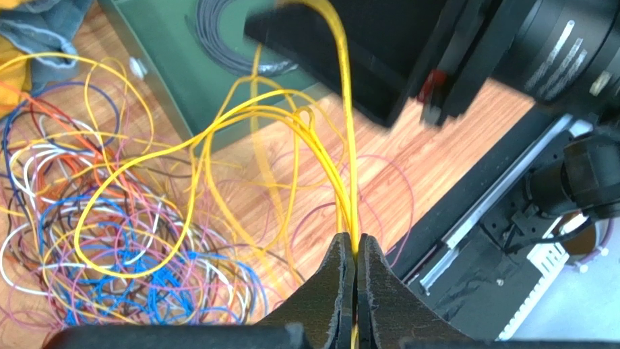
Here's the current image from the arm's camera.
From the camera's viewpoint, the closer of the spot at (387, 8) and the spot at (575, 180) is the spot at (387, 8).
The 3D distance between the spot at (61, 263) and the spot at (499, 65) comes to 13.2 in.
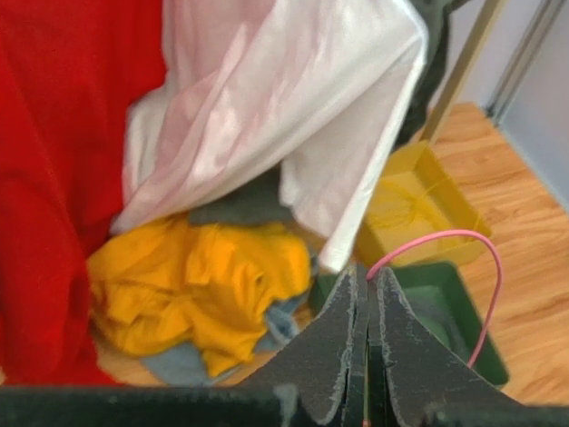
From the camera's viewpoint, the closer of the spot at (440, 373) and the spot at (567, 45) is the spot at (440, 373).
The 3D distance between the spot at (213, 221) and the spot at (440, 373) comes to 23.1 in.
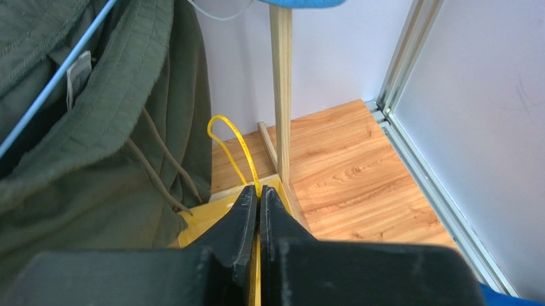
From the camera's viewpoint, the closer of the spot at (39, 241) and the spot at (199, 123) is the spot at (39, 241).
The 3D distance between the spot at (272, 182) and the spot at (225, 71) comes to 7.7 in.
